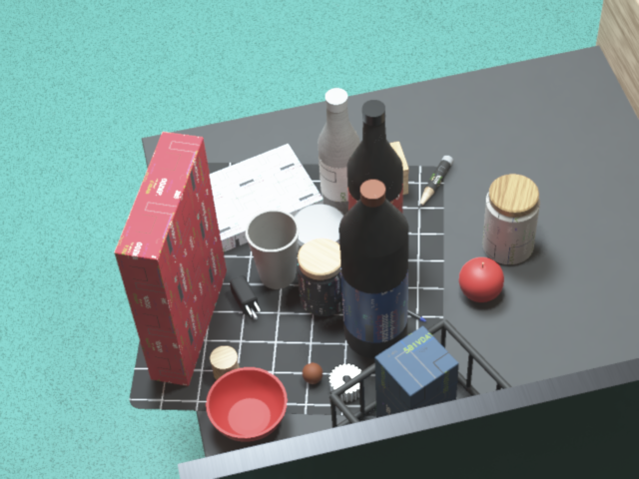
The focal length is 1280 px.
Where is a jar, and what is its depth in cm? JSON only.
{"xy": [319, 276], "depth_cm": 172.9}
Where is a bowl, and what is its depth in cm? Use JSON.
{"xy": [247, 404], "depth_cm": 172.1}
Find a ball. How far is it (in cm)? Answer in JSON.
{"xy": [313, 373], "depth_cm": 172.0}
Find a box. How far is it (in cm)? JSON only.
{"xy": [173, 257], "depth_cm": 158.1}
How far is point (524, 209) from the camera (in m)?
1.750
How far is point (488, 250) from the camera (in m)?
1.840
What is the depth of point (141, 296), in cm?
159.2
